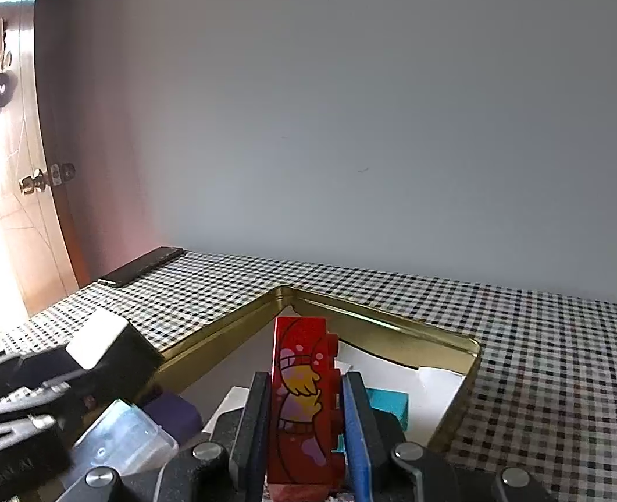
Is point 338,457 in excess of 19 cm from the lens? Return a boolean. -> false
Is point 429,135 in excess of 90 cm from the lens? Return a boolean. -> false
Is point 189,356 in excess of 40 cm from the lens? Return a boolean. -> false
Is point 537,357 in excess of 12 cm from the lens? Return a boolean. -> true
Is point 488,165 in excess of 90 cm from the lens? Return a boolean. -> false
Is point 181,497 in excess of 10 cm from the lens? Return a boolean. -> false
